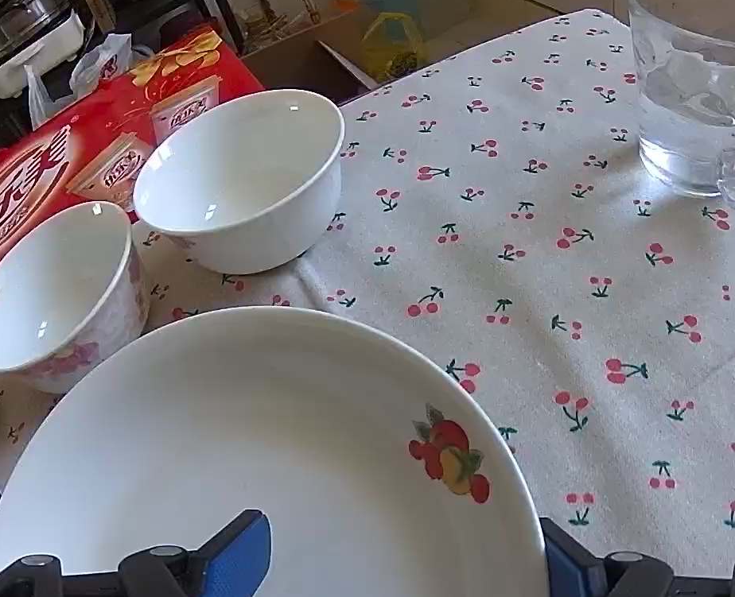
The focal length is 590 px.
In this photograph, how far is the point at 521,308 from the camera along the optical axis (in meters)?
0.25

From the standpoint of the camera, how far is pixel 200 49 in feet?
1.90

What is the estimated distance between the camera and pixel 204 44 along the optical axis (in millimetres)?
585

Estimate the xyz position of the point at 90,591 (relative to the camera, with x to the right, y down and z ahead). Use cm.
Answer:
(-4.6, 4.5, 7.9)

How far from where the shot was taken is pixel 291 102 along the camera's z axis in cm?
30.6

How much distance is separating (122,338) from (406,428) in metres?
0.18

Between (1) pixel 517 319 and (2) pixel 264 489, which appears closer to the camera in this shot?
(2) pixel 264 489

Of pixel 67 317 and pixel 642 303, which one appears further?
pixel 67 317

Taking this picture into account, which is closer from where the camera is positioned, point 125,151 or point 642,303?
point 642,303

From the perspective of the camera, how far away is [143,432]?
6.47 inches

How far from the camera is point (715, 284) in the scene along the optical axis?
23.2cm

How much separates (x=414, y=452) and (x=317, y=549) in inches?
1.44

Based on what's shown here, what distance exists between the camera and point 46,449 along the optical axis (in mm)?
156

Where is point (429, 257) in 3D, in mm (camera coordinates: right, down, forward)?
(29, -19, 280)

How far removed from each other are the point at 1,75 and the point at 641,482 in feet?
4.28

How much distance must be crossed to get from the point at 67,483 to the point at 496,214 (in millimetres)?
224

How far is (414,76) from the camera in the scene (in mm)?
385

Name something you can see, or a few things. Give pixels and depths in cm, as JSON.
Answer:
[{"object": "red carton", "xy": [44, 170], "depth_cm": 52.8}]
